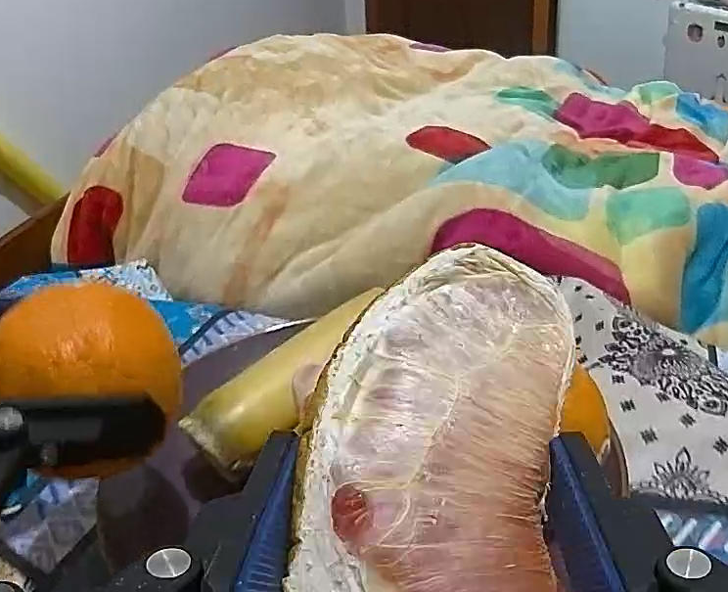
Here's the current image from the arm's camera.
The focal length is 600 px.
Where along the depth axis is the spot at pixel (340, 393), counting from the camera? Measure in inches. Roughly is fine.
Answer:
Roughly 5in from the viewpoint.
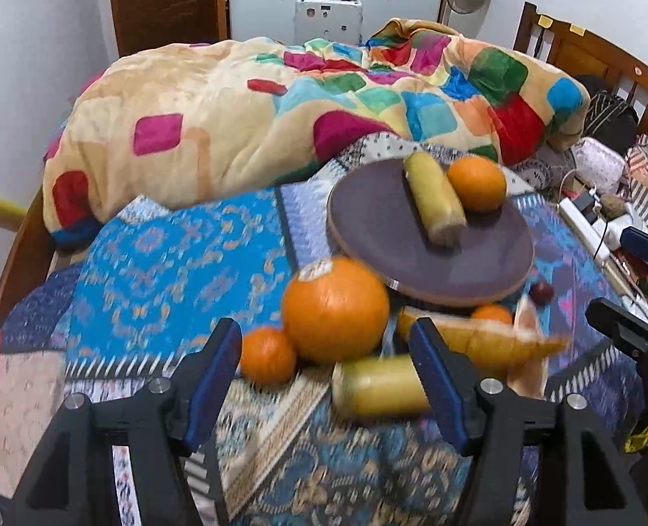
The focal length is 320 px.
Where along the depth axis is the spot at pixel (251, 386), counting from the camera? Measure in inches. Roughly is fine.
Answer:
Roughly 7in from the viewpoint.
